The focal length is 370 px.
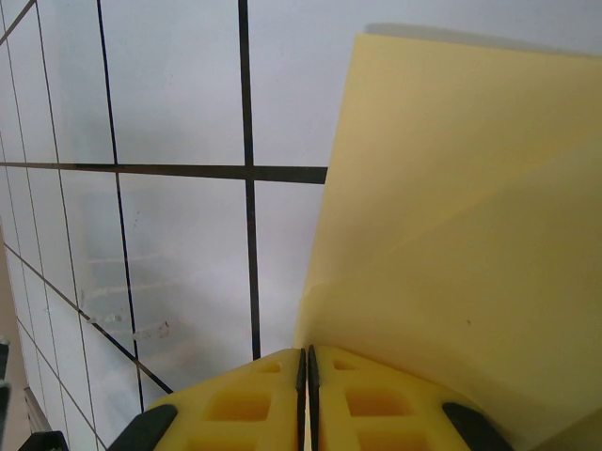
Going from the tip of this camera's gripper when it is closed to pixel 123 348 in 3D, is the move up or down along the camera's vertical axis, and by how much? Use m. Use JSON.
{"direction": "down", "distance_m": 0.032}

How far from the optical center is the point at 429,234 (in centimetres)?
7.0

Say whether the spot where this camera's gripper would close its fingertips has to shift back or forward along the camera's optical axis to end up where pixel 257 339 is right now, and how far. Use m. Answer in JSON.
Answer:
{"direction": "forward", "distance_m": 0.022}

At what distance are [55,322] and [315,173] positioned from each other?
13.31 inches

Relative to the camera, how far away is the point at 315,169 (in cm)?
8.8

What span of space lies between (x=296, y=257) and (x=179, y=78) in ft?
0.25

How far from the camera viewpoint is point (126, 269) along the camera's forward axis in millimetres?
183

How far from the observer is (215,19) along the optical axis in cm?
10.5

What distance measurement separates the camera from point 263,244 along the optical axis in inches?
4.14

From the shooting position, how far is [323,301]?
0.300 feet

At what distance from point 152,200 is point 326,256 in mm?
93

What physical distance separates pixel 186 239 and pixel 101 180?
8.7 cm

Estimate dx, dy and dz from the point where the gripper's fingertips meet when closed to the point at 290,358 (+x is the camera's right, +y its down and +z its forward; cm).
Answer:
(-0.4, -0.6, -1.2)

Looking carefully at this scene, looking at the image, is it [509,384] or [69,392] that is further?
[69,392]

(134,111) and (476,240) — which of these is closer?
(476,240)

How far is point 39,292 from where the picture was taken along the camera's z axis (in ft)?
1.16

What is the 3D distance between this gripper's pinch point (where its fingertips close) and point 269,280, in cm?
2.6

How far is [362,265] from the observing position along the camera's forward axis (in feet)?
0.27

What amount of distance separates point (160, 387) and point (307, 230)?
0.13 m

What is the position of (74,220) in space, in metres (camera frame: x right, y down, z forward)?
(-0.143, -0.006, 0.234)

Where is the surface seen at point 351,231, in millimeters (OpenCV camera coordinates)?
(11, 0, 83)

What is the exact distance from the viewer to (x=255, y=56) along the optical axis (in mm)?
96

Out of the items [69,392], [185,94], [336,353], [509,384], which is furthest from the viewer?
[69,392]

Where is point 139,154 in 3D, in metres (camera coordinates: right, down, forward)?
(-0.066, -0.031, 0.153)

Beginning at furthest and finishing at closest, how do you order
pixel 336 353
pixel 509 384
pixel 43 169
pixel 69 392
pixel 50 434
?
pixel 69 392, pixel 43 169, pixel 50 434, pixel 336 353, pixel 509 384

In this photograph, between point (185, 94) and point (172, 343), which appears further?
point (172, 343)

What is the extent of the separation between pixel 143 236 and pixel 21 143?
0.786ft
